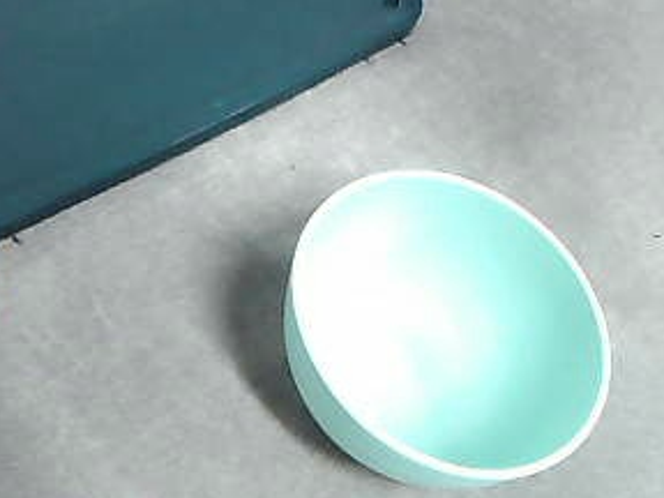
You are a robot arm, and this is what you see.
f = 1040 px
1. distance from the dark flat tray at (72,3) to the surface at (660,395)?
Approximately 297 mm.
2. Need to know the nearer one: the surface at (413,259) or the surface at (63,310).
The surface at (63,310).
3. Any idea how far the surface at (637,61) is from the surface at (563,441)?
Approximately 280 mm.
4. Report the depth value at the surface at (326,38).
Approximately 487 mm.
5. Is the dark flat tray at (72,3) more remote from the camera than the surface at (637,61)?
No.
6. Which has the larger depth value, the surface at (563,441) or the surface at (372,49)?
The surface at (372,49).
